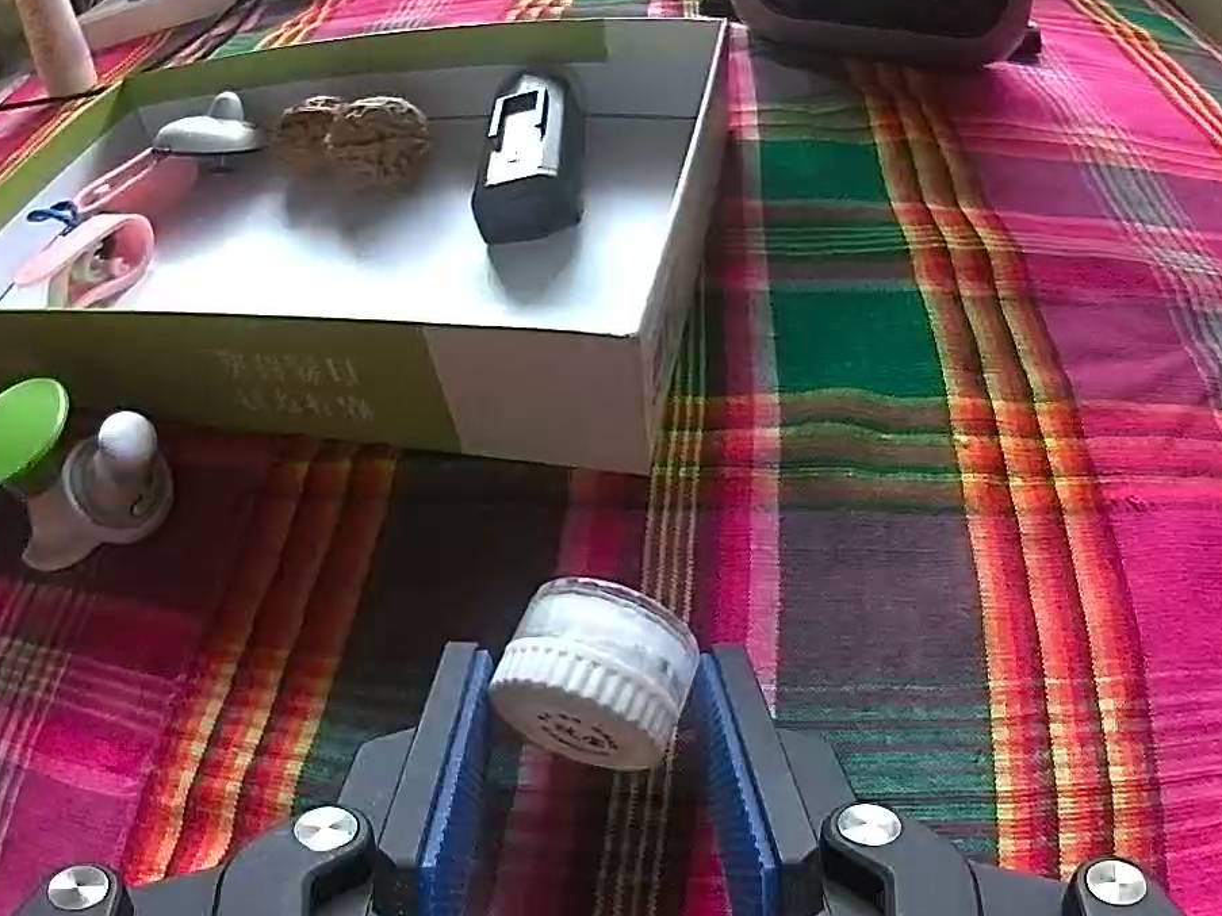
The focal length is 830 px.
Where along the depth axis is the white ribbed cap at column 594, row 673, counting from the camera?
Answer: 10.5 cm from the camera.
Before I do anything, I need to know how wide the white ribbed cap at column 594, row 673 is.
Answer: Probably around 2.4 cm.
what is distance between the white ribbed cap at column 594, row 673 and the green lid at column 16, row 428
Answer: I get 13.6 cm.
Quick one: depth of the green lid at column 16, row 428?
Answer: I'd say 15.0 cm.
